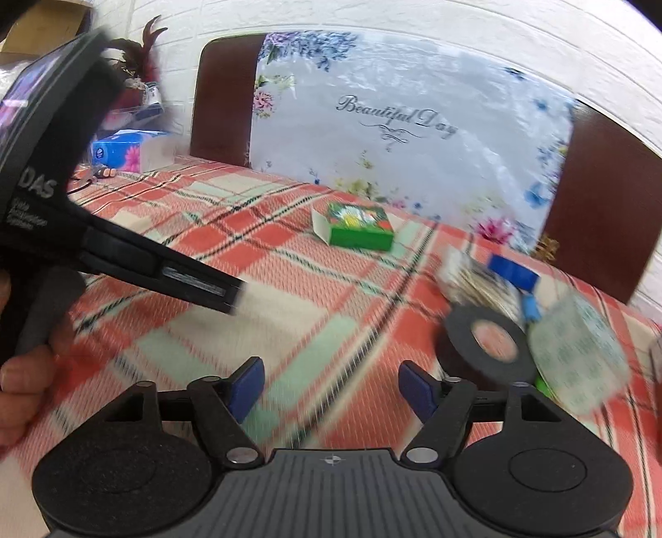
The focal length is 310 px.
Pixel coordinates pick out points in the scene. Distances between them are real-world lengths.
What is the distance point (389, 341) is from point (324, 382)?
0.053 m

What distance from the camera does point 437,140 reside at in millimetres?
341

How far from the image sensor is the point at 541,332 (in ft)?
0.571

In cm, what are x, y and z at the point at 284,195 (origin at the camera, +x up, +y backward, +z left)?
(11.1, -35.3, 6.5)

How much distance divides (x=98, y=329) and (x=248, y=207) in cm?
20.6

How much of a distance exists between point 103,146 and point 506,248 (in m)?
0.613

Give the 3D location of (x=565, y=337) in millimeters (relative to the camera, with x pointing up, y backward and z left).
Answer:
(-31, -150, -141)

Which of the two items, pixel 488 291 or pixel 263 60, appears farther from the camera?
pixel 263 60

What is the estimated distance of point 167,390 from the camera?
0.122 meters

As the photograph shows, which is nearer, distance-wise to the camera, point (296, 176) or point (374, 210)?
point (374, 210)

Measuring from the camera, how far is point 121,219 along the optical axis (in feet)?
0.808

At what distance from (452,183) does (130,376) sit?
1.272 feet

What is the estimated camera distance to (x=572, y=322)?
149 mm

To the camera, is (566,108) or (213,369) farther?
(566,108)

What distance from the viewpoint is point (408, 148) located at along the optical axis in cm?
36.0

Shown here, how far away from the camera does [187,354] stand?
0.142 m

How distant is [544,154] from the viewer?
292 millimetres

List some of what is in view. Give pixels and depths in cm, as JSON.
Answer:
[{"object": "pale patterned box", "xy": [579, 360], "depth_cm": 13.8}, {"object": "black tape roll", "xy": [486, 345], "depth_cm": 17.5}, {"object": "striped packet", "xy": [482, 287], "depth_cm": 22.5}, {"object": "blue tissue box", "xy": [132, 150], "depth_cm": 33.9}]
